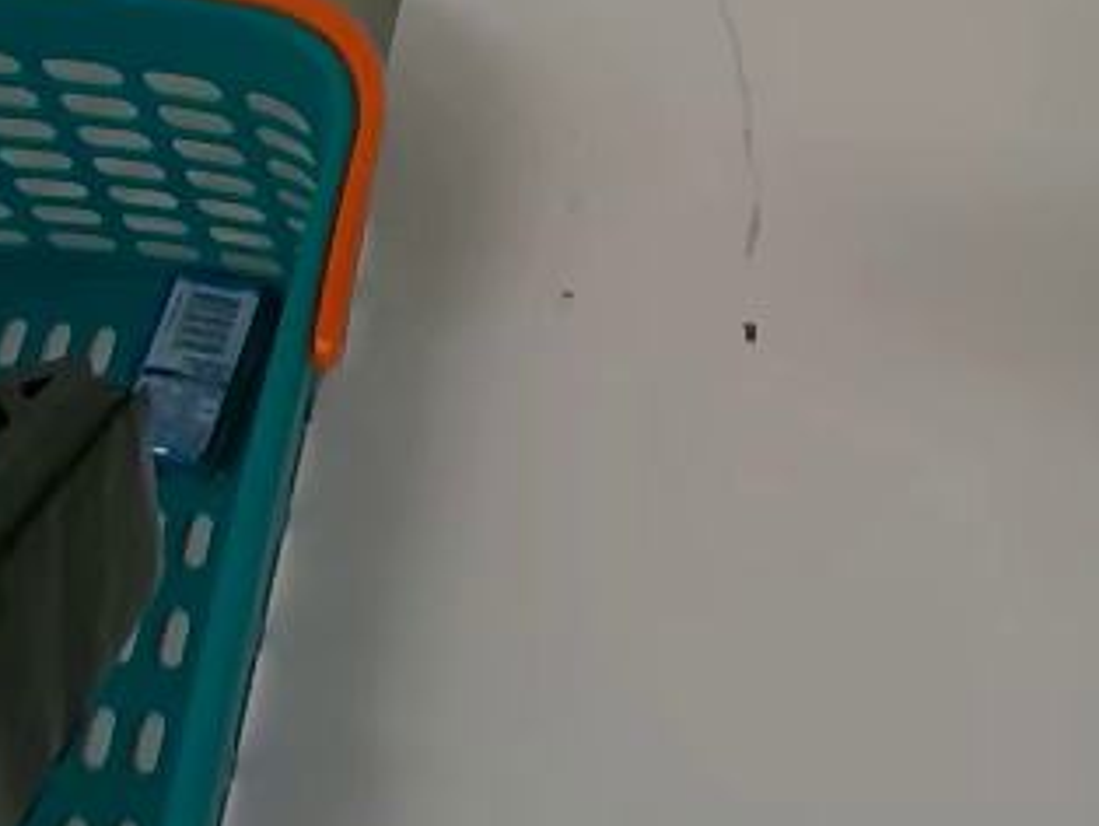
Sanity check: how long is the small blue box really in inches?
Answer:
2.7
